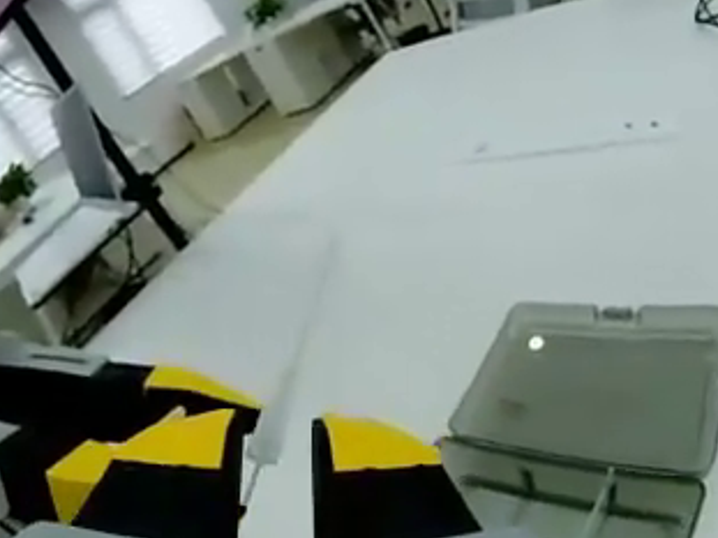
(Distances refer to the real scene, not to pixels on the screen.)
[request] Please give distance of pixel [165, 213] from pixel [26, 287].
[reply] A string stretched from pixel [165, 213] to pixel [26, 287] would measure 13.2 inches.
[request] How far off is pixel [165, 213] from whoever took this picture?
[reply] Looking through the camera, pixel [165, 213] is about 37.9 inches away.
[request] Does pixel [98, 372] appear closer to the camera than pixel [26, 287] in this picture? Reply YES or NO.
[reply] YES
[request] Estimate how far from the lens pixel [202, 88] is.
[reply] Along the camera's viewing axis, pixel [202, 88] is 168.8 inches out.
[request] How far is pixel [303, 26] from me, looking through this camera?
[reply] The distance from the camera to pixel [303, 26] comes out to 142.9 inches.
[request] Determine the distance from pixel [465, 305] to pixel [303, 26].
[reply] Going straight from pixel [465, 305] to pixel [303, 26] covers 150.5 inches.
